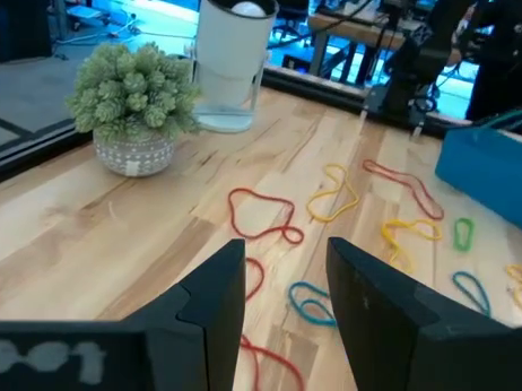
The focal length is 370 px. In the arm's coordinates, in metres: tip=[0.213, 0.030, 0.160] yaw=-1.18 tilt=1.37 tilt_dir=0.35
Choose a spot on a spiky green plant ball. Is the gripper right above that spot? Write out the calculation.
Spiky green plant ball: at (130, 102)
Where the gripper would land: below the image
Gap right in the image ≈ -0.126 m
Gap up in the image ≈ 0.270 m
Image right, in the arm's axes = (cos(yaw), sin(yaw)) = (cos(-1.18), sin(-1.18)) = (0.381, -0.925)
Image up, in the arm's axes = (-sin(yaw), cos(yaw)) = (0.925, 0.381)
Move = gap right × image right + gap up × image up = -0.126 × (0.381, -0.925) + 0.270 × (0.925, 0.381) = (0.202, 0.219) m
Goal = tip + move = (0.213, 0.030) + (0.202, 0.219) = (0.415, 0.249) m
Distance to move = √(0.202² + 0.219²) = 0.298 m
Lined up (within 0.02 m)? 0.298 ≥ 0.02, so no
